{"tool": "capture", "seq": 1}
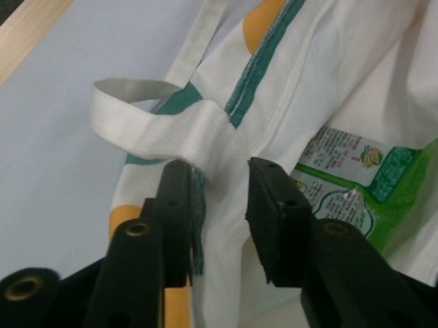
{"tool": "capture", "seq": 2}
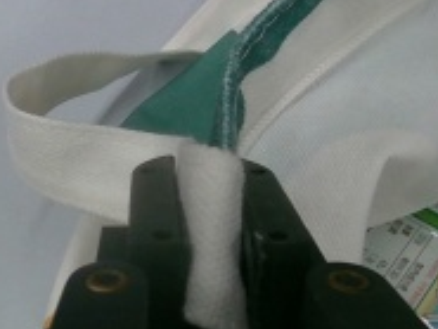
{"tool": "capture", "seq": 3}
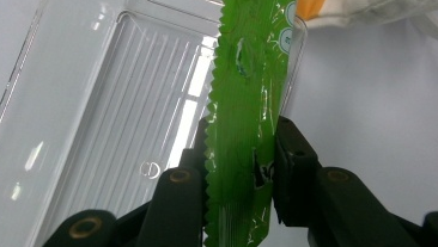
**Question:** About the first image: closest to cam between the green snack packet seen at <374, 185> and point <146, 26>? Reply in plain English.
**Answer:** The green snack packet seen at <374, 185> is in front.

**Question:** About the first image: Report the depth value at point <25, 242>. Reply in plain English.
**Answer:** The depth is 9.6 in.

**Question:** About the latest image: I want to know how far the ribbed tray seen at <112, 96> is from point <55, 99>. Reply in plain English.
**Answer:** Approximately 2.0 in.

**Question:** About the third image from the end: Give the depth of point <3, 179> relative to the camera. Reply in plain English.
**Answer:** It's roughly 10.1 in from the lens.

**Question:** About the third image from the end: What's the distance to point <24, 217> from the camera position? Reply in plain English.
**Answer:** Estimated at 9.8 in.

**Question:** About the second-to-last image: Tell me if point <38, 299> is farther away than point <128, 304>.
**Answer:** Yes

